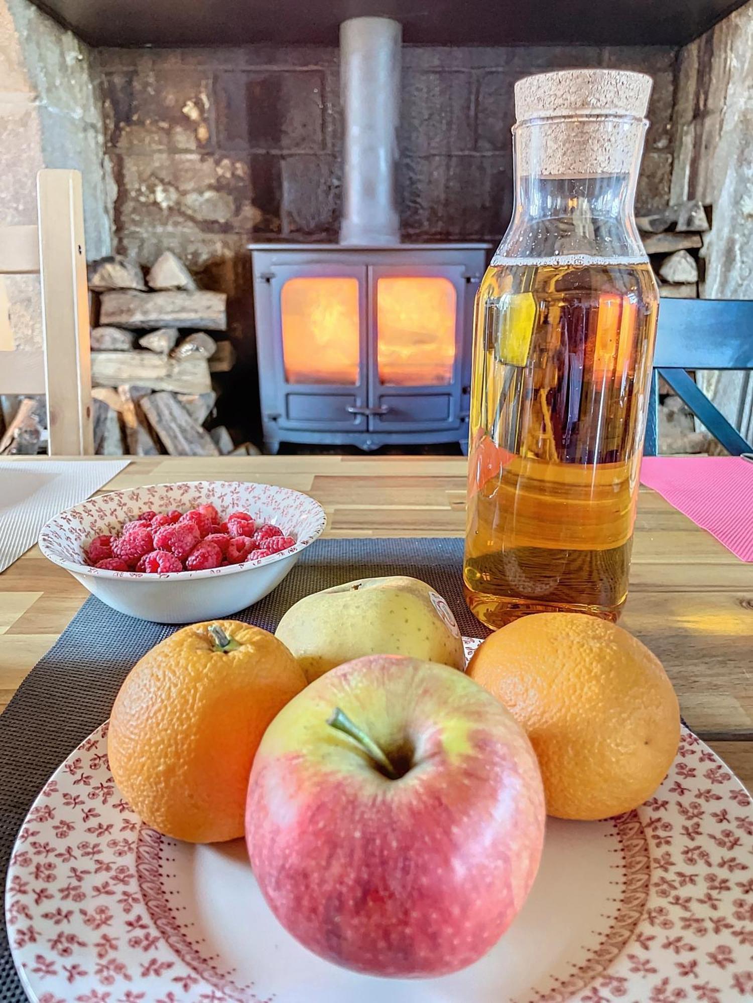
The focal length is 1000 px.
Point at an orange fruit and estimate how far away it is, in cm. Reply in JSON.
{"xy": [198, 726], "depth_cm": 32.9}
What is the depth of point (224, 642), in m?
0.35
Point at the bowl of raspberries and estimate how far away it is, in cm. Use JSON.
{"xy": [183, 546], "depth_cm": 50.9}
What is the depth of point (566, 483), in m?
0.48
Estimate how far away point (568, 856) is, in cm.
34.3
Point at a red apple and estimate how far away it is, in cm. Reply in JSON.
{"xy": [393, 817], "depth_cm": 28.6}
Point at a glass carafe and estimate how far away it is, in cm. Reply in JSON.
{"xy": [564, 359], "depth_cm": 46.7}
